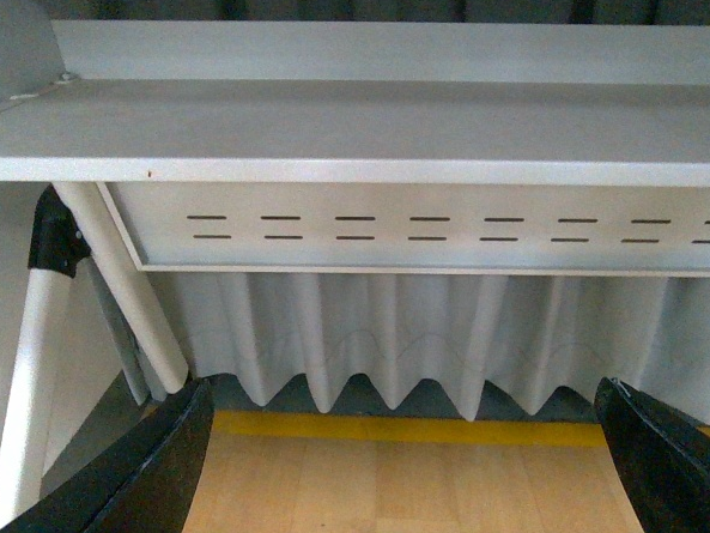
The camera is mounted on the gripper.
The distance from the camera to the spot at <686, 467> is 7 cm.
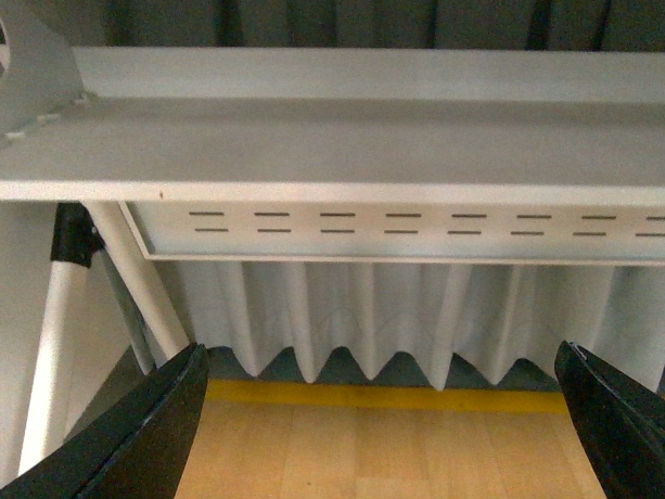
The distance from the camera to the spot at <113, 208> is 54 cm.
